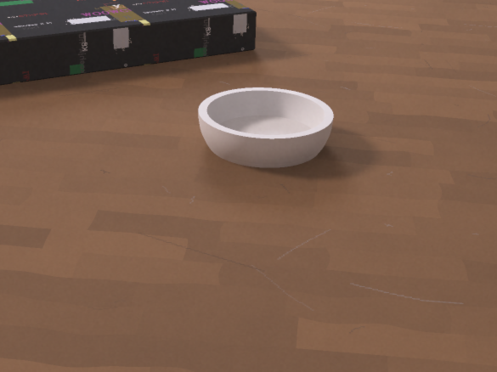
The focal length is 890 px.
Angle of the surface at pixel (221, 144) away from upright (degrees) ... 14 degrees
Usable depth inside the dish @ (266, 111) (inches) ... 0.4 inches
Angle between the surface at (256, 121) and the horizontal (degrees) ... 0 degrees
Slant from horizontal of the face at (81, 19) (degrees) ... 0 degrees
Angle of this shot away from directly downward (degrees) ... 63 degrees
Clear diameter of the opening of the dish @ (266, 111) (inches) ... 1.9 inches
